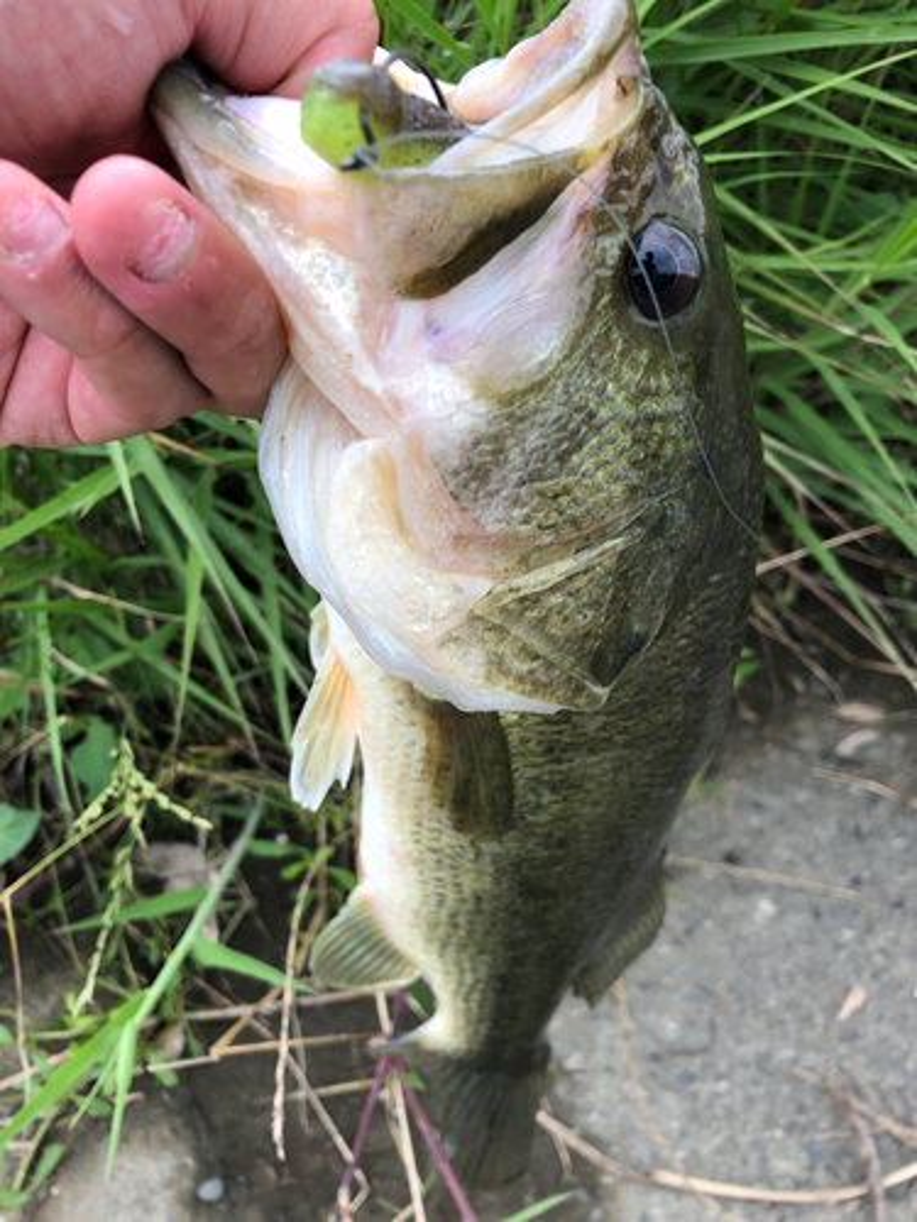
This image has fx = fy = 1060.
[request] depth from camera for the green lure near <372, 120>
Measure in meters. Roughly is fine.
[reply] around 0.19 m
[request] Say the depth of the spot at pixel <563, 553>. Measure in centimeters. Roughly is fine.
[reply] around 24 cm
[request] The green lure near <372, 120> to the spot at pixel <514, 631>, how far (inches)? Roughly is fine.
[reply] around 5 in
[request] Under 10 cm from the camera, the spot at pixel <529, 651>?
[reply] no
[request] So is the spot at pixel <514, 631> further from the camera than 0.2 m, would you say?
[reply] yes
